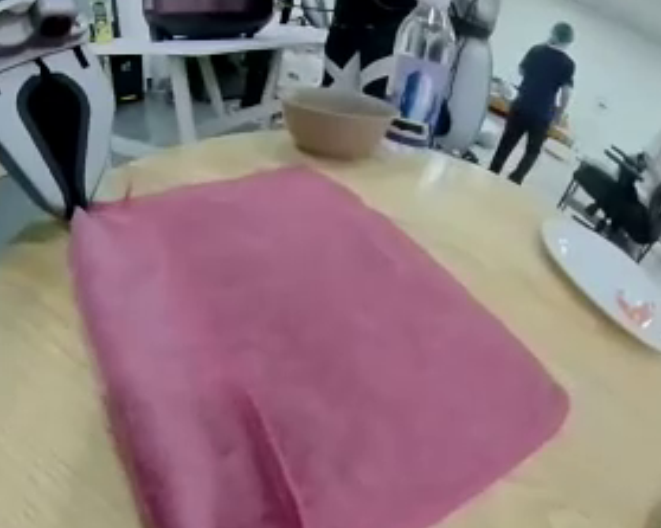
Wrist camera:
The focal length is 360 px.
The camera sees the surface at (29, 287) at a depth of 16.3 cm.
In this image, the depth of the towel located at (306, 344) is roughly 16.9 cm.
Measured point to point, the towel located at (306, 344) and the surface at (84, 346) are 10.9 cm apart.
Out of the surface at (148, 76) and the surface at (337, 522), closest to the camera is the surface at (337, 522).
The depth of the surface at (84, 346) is 13.9 cm.
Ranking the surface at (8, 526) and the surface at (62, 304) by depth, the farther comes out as the surface at (62, 304).
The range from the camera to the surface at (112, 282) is 17.4 cm.
